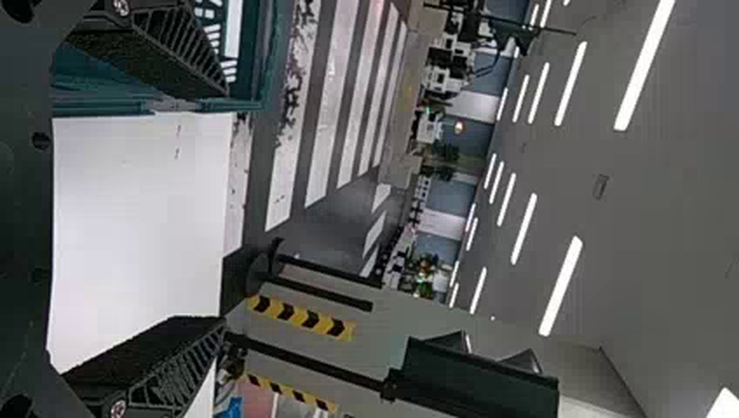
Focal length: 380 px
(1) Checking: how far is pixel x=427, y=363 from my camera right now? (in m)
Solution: roughly 1.803 m
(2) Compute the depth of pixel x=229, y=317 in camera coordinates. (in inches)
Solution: roughly 99.3 in
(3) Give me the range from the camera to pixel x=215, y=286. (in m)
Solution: roughly 0.768 m
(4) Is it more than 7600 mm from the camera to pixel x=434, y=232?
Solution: yes
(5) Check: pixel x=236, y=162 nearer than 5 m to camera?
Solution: yes
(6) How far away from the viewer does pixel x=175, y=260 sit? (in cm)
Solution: roughly 62.3 cm
